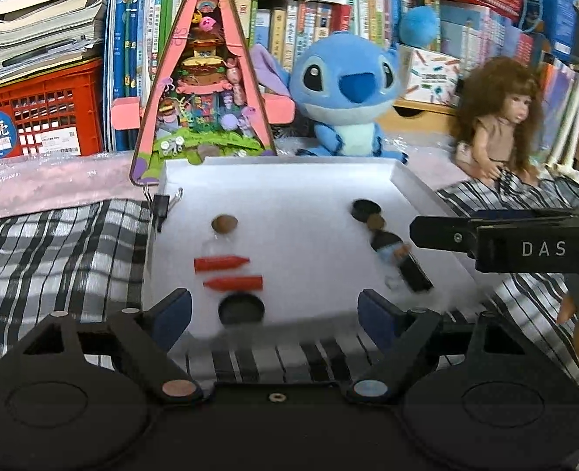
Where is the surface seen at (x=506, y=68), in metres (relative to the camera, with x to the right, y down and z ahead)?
(0.378, -0.277, 0.416)

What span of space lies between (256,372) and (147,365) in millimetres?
149

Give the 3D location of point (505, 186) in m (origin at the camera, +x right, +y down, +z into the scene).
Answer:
(0.378, -0.078, 0.476)

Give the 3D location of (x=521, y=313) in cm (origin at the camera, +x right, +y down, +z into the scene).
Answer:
(23.4, 8.2, 26.1)

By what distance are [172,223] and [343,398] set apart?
0.883 feet

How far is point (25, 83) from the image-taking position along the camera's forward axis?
0.29 m

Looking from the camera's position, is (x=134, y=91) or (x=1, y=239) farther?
(x=134, y=91)

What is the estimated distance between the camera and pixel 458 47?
0.49 meters

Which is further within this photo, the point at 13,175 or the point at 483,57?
the point at 483,57

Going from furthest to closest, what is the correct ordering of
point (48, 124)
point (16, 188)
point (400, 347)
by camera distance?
point (48, 124)
point (16, 188)
point (400, 347)

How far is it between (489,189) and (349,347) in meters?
0.38

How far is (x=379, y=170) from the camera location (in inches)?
16.62

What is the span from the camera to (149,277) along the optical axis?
21.6 centimetres

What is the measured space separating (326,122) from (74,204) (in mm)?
328

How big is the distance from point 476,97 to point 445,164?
13.8 centimetres

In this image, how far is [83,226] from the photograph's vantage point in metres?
0.28

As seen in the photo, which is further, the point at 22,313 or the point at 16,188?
the point at 16,188

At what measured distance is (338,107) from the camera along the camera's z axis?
0.38 m

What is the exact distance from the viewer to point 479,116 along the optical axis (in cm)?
48.9

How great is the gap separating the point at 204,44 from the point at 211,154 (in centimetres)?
13.1

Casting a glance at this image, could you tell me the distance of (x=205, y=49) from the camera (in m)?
0.32

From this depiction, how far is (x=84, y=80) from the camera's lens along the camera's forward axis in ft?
1.07

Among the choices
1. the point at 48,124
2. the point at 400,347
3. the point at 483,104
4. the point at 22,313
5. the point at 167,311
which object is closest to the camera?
the point at 400,347
